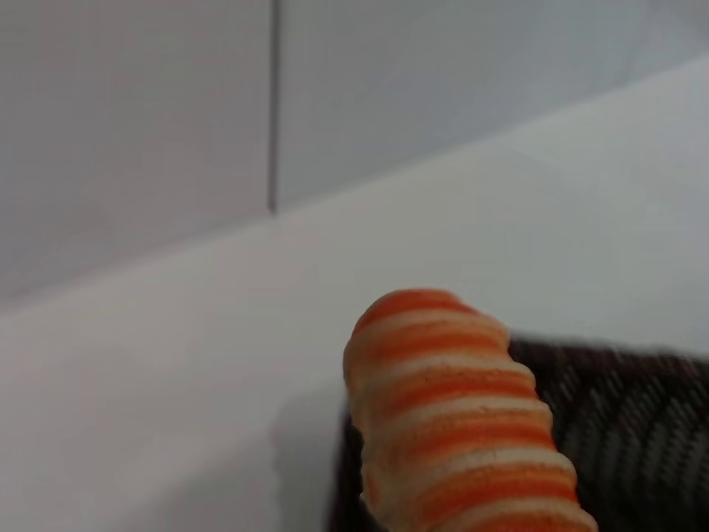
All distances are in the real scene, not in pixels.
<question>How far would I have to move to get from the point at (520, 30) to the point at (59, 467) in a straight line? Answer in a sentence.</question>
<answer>The Euclidean distance from the point at (520, 30) to the point at (59, 467) measures 44.0 centimetres.</answer>
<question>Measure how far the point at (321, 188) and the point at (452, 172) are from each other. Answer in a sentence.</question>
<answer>Going straight from the point at (321, 188) to the point at (452, 172) covers 12.6 centimetres.</answer>
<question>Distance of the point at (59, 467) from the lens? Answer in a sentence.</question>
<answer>The point at (59, 467) has a depth from the camera of 37.0 centimetres.</answer>
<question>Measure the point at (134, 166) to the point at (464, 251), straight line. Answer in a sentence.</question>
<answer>The vector from the point at (134, 166) to the point at (464, 251) has a length of 24.2 centimetres.</answer>
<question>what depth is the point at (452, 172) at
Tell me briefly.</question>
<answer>The depth of the point at (452, 172) is 56.9 centimetres.</answer>
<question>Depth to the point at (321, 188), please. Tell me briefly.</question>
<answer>The depth of the point at (321, 188) is 50.6 centimetres.</answer>
